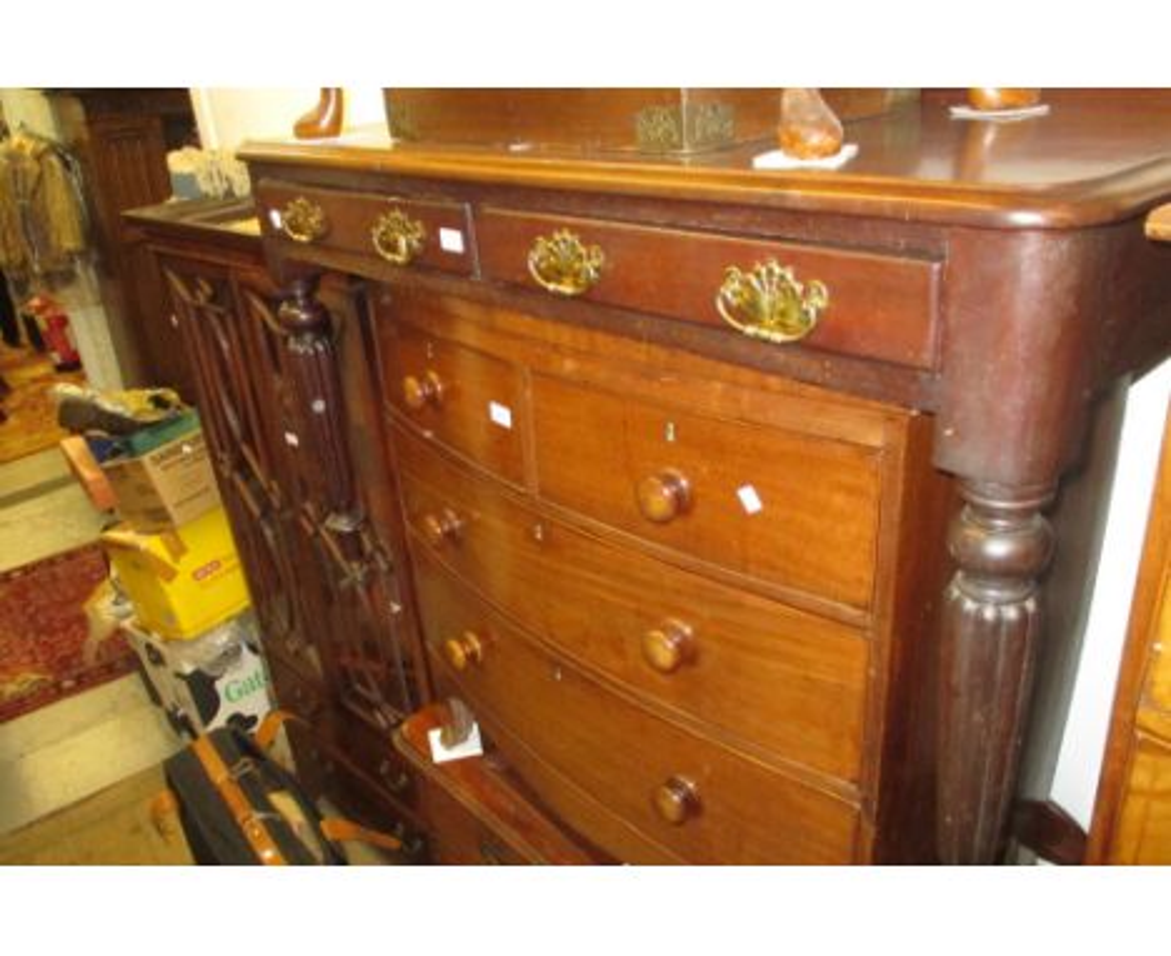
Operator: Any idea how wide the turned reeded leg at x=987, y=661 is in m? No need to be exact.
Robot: 0.1 m
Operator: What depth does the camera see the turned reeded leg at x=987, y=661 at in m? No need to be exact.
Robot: 1.4 m
